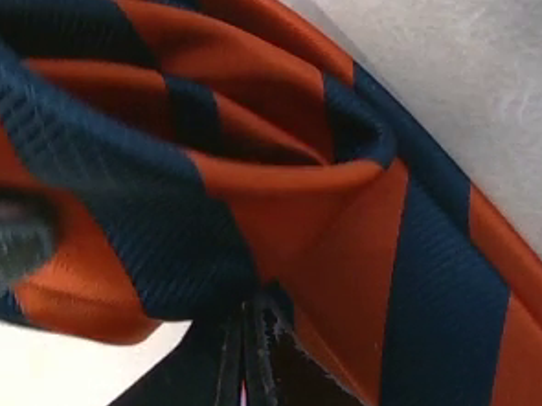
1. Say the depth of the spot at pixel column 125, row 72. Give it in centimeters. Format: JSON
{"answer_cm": 9.2}
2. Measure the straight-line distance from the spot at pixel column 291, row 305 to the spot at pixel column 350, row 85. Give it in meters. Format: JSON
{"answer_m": 0.040}
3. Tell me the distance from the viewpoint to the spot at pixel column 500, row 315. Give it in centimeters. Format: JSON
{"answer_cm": 11.4}
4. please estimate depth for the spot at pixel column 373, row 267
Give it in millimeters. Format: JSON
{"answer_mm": 122}
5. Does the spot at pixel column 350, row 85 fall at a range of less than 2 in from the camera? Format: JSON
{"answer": false}
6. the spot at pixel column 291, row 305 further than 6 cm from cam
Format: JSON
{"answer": true}
